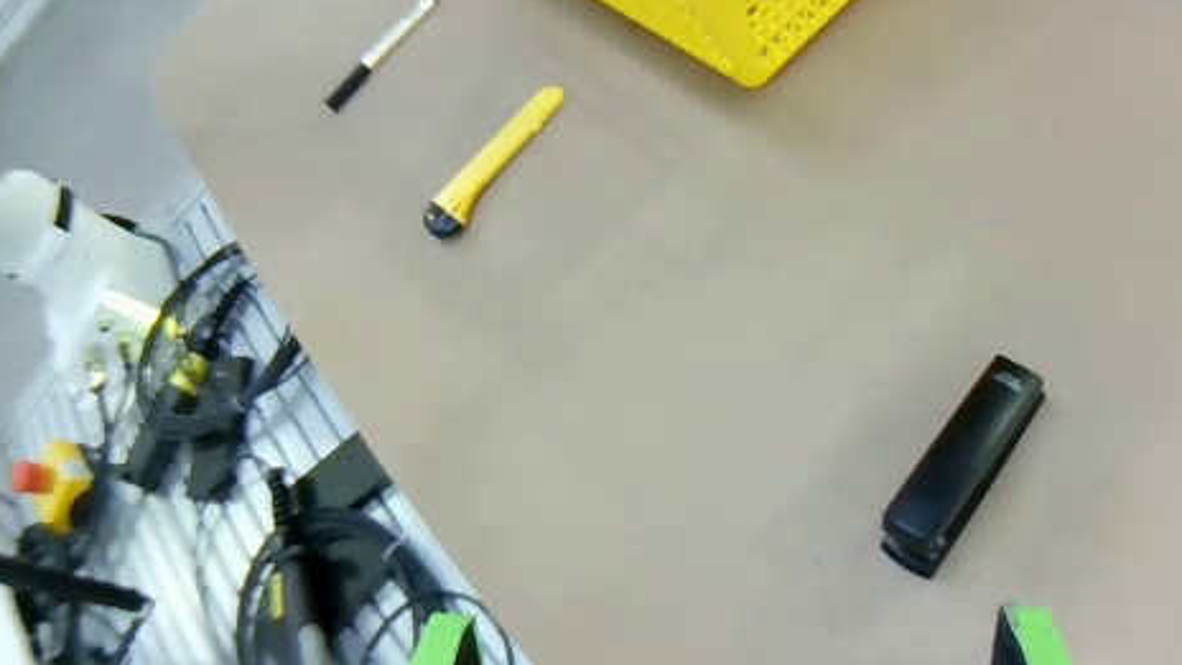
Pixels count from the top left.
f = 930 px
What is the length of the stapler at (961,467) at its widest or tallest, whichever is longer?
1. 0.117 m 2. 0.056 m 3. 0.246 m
1
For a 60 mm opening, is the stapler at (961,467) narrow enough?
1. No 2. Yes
2
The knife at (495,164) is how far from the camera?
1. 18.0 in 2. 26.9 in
2
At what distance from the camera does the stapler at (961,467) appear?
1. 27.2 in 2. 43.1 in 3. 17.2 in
3
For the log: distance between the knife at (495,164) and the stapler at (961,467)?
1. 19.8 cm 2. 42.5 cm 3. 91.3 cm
2
